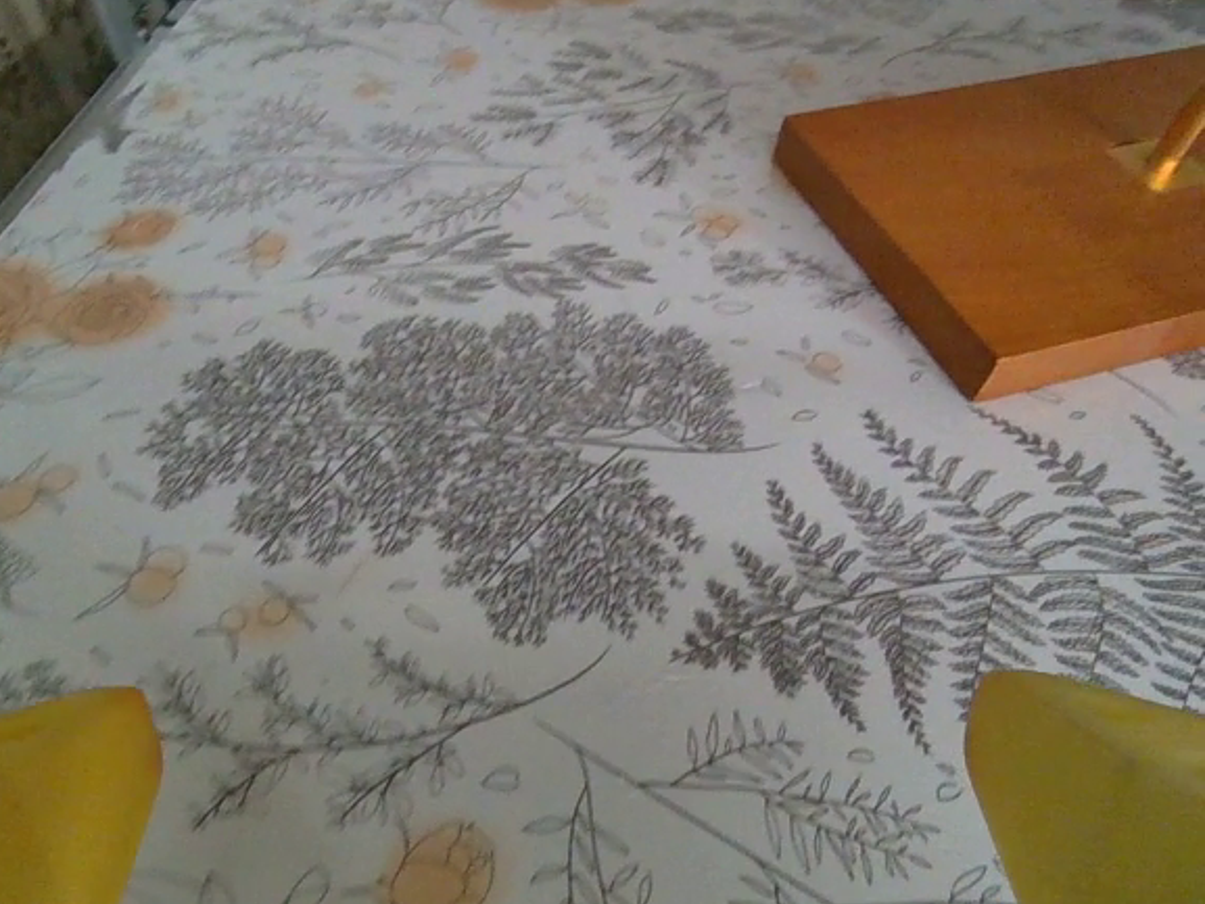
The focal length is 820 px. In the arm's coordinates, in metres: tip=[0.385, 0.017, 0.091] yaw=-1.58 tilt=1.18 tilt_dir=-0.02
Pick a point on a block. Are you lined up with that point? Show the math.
Block: at (1018, 213)
Where the gripper would land, going straight down: (556, 878)
Gap right in the image ≈ 0.142 m
Gap up in the image ≈ 0.171 m
Image right, in the arm's axes = (cos(yaw), sin(yaw)) = (cos(-1.58), sin(-1.58)) = (-0.009, -1.000)
Image up, in the arm's axes = (-sin(yaw), cos(yaw)) = (1.000, -0.009)
Move = gap right * image right + gap up * image up = 0.142 * (-0.009, -1.000) + 0.171 * (1.000, -0.009) = (0.170, -0.144) m
New position = tip + move = (0.385, 0.017) + (0.170, -0.144) = (0.555, -0.127) m
Distance to move = sqrt(0.170^2 + (-0.144)^2) = 0.223 m
Lined up (within 0.02 m)? 0.223 >= 0.02, so no
